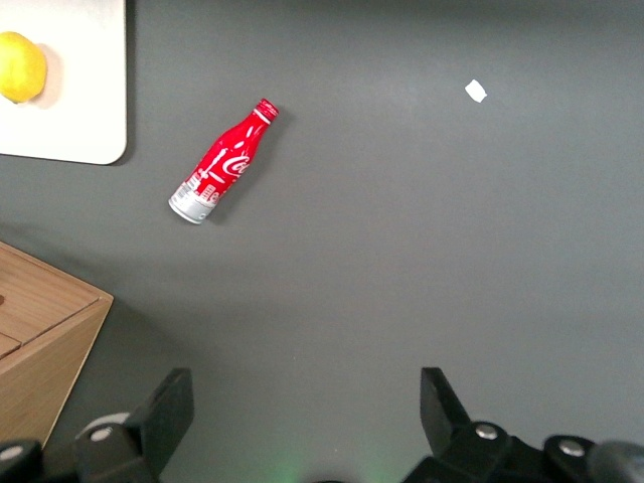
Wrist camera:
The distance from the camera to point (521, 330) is 24.1 in.
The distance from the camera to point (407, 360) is 24.4 in.
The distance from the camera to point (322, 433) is 25.5 in.
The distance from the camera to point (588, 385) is 25.2 in.
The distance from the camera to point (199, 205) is 19.9 in.
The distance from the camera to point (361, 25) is 19.9 in.
